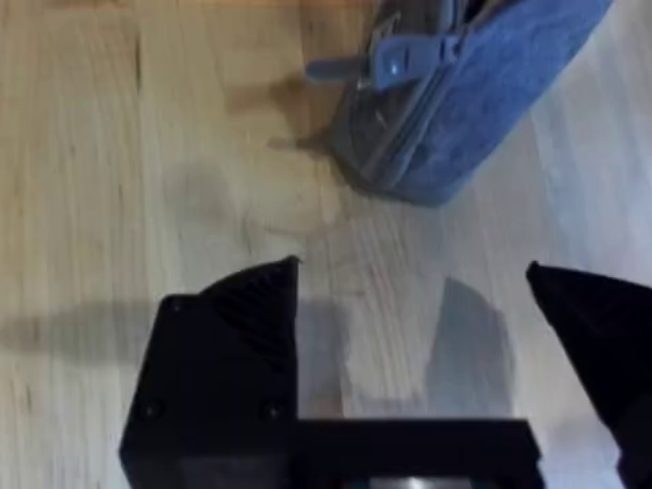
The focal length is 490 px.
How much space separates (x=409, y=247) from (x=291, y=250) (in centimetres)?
6.6

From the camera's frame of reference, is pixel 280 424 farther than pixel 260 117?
No

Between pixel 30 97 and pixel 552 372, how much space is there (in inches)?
12.36

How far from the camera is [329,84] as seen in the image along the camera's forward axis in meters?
0.286

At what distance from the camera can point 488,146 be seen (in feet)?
0.851

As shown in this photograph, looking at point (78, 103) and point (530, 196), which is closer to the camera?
point (78, 103)

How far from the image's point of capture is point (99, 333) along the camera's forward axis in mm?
234

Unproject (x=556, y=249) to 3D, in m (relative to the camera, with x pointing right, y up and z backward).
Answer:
(0.133, -0.003, -0.294)

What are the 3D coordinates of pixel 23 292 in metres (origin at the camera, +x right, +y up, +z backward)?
(-0.145, -0.023, -0.230)

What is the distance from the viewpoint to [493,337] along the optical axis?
0.275 meters

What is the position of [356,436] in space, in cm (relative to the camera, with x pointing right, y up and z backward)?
(0.7, -4.2, -10.7)

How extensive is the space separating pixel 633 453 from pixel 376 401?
120 millimetres

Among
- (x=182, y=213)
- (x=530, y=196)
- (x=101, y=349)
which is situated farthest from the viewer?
(x=530, y=196)

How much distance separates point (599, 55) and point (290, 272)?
0.904 ft

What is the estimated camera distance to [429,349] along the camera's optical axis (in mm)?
266

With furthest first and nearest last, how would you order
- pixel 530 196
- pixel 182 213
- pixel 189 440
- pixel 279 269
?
pixel 530 196, pixel 182 213, pixel 279 269, pixel 189 440

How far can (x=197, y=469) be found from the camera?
10.9cm

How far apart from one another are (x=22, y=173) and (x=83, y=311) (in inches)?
3.03

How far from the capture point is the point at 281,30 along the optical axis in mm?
286

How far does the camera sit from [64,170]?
0.806 ft

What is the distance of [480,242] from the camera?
285 millimetres

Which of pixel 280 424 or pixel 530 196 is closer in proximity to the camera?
pixel 280 424

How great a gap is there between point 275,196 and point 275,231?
20 millimetres
